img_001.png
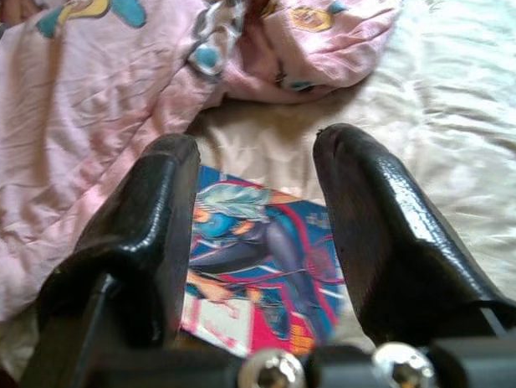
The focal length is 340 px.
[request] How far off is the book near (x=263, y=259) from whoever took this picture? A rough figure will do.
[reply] 30 centimetres
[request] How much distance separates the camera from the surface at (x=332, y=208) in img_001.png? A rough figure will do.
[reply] 9 centimetres
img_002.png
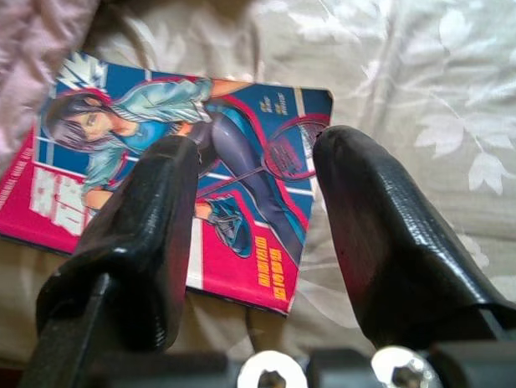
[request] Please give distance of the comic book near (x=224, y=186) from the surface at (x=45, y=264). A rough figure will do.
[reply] 13 centimetres
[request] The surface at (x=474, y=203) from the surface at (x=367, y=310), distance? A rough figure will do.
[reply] 19 centimetres
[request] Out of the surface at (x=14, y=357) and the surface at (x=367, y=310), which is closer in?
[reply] The surface at (x=367, y=310)
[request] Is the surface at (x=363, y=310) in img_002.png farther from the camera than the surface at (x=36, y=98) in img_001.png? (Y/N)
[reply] N
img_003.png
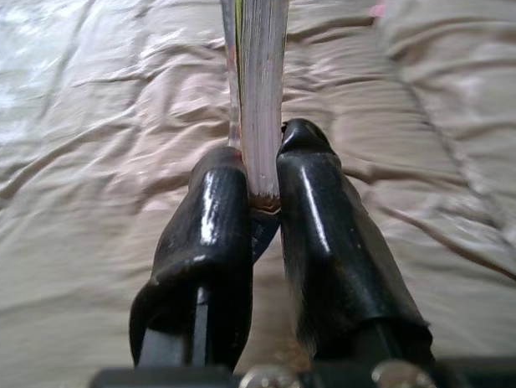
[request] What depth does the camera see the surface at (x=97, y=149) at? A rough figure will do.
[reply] 47 centimetres
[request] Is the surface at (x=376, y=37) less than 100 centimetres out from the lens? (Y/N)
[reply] Y
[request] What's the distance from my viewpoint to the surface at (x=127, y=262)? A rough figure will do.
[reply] 35 centimetres
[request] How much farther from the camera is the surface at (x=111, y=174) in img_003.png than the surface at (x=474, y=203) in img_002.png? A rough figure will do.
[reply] 21 centimetres
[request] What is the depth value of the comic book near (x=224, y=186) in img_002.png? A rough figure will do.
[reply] 22 centimetres
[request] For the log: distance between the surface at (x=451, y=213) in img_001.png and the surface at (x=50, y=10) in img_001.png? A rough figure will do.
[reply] 51 centimetres
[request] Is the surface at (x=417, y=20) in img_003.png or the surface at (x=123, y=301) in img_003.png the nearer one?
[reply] The surface at (x=123, y=301) in img_003.png
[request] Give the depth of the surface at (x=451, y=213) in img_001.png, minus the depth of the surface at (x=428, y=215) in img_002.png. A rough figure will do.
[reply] 29 centimetres
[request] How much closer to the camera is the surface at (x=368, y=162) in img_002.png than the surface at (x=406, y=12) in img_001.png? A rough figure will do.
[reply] 52 centimetres
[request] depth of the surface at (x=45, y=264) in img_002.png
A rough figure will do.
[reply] 22 centimetres
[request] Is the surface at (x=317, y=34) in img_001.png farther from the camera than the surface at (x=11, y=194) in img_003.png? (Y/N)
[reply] Y
